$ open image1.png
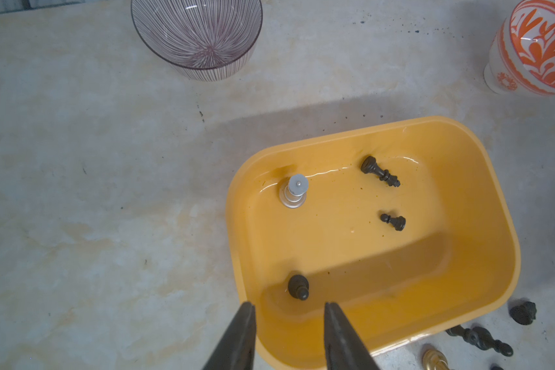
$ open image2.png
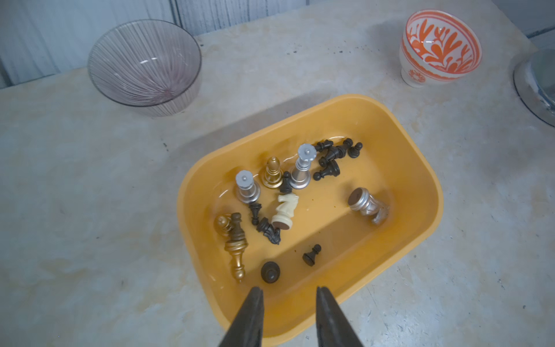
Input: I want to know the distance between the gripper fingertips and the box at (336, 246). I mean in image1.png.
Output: 14.7 centimeters
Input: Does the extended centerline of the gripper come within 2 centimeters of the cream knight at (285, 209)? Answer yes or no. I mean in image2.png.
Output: No
